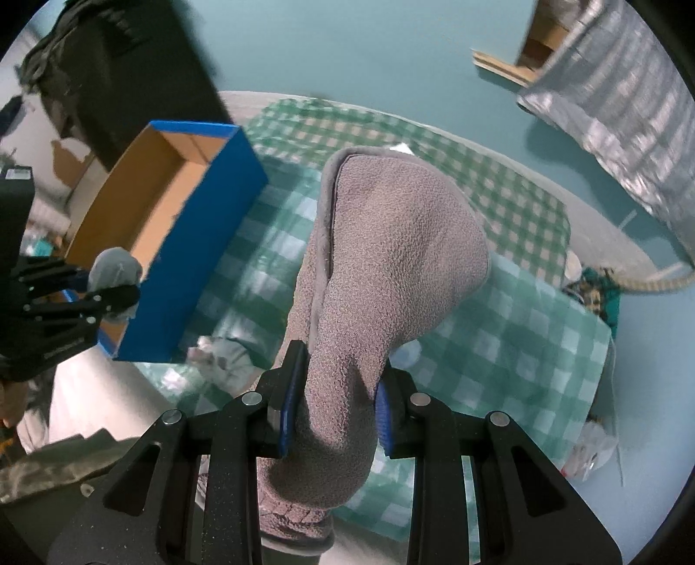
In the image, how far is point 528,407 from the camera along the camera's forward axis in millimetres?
247

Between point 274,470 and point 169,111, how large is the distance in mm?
1185

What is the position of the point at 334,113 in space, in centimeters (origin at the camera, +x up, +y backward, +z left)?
(58.4, -80.2, 0.8)

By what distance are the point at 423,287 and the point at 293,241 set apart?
0.843ft

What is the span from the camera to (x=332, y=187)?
0.124 metres

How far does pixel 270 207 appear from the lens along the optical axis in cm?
35.9

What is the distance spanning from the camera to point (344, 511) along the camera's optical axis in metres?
0.235

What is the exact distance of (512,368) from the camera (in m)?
0.267

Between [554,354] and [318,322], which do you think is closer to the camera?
[318,322]

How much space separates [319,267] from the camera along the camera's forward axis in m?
0.114

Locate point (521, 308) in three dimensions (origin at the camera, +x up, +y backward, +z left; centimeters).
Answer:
(-3.5, -28.6, -24.0)

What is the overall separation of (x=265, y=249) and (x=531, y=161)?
2.719 feet

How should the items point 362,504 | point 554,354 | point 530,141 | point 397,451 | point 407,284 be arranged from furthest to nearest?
point 530,141
point 554,354
point 362,504
point 407,284
point 397,451

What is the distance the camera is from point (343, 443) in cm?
8.1

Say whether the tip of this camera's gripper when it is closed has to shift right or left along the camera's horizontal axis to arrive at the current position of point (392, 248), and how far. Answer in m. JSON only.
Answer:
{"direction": "right", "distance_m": 0.021}

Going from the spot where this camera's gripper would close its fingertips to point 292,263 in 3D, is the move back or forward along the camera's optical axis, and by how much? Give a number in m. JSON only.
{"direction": "forward", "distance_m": 0.202}

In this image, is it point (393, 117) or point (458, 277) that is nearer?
point (458, 277)

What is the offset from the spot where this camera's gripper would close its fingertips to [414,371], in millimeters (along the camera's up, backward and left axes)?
(-65, -153, -87)

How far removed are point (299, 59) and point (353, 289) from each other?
36.43 inches

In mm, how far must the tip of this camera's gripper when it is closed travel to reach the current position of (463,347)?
217

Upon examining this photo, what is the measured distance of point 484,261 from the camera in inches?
4.58

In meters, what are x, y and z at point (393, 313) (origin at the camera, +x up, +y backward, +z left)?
(-0.012, -0.099, -0.022)

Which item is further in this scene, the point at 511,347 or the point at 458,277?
the point at 511,347

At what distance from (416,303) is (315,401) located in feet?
0.178

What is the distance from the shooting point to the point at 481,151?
0.697 metres

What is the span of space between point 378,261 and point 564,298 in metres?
0.354

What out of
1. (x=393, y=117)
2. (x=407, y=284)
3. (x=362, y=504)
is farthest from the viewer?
(x=393, y=117)
